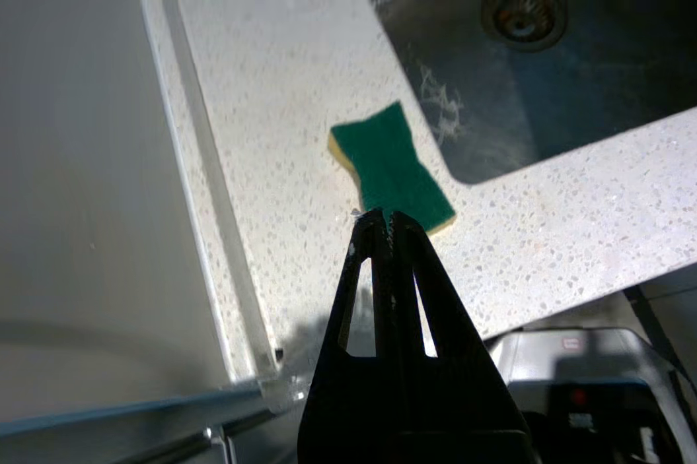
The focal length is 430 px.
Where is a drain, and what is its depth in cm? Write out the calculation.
Position in the image: (524, 24)
Endpoints: (482, 26), (565, 26)
Apparent size = 565 − 482 = 83 px
Physical size ≈ 10.9 cm
Depth = focal length × physical size / apparent size = 430 × 10.9 / 83 = 56.5 cm
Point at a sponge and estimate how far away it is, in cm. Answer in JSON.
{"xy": [372, 147], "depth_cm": 28.8}
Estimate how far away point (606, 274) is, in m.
0.266
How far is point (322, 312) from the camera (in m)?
0.271
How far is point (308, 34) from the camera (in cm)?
34.3
